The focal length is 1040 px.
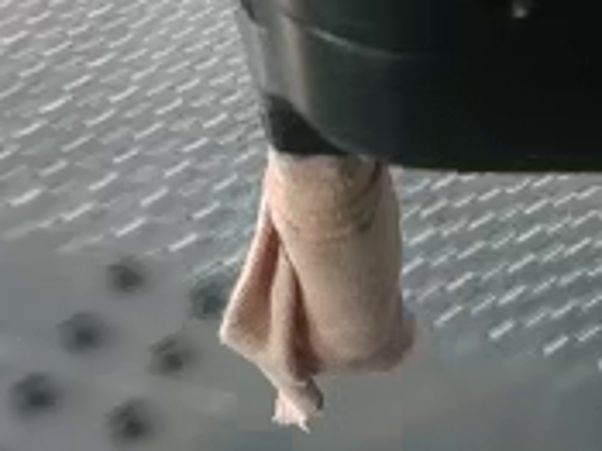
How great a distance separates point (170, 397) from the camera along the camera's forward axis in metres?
0.336

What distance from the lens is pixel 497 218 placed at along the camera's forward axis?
1.368 feet

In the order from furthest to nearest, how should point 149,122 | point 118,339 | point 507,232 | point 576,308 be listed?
1. point 149,122
2. point 507,232
3. point 576,308
4. point 118,339

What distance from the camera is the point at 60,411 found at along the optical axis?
0.330 meters

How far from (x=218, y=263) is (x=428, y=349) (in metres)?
0.083

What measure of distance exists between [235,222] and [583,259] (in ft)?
0.443

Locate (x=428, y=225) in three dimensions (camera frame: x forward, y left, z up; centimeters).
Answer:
(41.0, -5.0, 0.0)

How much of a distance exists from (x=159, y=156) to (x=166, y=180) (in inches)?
0.63

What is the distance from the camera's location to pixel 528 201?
0.428 m

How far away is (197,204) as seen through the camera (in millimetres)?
412

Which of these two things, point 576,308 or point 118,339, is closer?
point 118,339

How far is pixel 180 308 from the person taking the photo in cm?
36.7

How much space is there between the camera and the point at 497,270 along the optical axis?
39.1cm

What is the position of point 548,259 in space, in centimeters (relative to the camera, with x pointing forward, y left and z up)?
(39.8, -9.6, -1.3)

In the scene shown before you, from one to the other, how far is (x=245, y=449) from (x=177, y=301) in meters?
0.069

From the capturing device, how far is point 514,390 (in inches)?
13.53

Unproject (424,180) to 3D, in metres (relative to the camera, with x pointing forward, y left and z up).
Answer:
(0.432, -0.051, 0.019)

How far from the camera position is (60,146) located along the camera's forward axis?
1.429 ft

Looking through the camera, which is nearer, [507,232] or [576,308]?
[576,308]

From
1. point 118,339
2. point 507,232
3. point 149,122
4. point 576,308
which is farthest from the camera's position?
point 149,122

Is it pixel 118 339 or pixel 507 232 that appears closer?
pixel 118 339

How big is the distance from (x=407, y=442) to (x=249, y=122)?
0.184 meters
